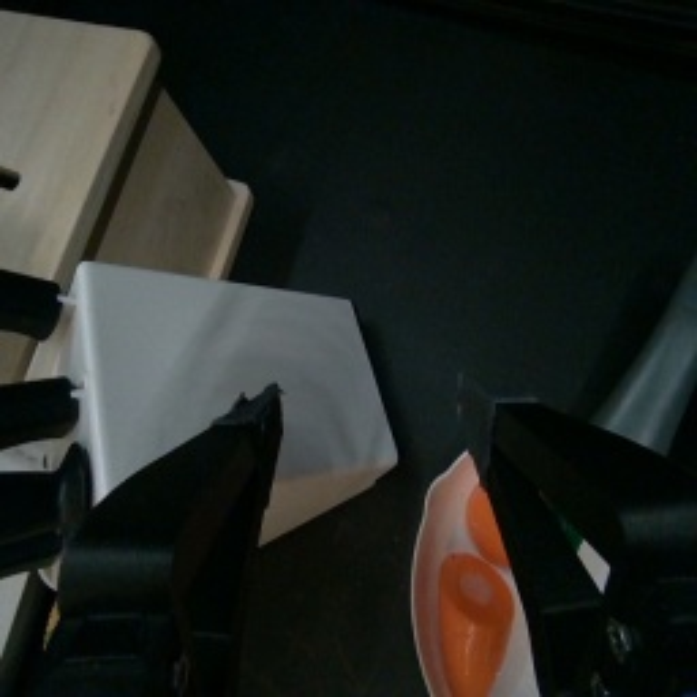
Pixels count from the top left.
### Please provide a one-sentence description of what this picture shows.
Between the dark jaws of a gripper, the picture shows a white block with black handles protruding from it, pale wooden items, and a light-coloured dish holding orange objects.

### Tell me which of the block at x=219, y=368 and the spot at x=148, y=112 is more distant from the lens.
The spot at x=148, y=112.

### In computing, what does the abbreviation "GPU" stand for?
Graphics processing unit

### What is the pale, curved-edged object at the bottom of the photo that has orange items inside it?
A shallow dish or tray

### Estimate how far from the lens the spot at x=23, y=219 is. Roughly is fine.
About 20 cm.

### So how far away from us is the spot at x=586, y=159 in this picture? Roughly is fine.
About 23 cm.

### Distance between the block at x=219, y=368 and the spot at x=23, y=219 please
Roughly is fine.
About 13 cm.

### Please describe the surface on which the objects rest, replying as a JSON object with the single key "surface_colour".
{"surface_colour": "black"}

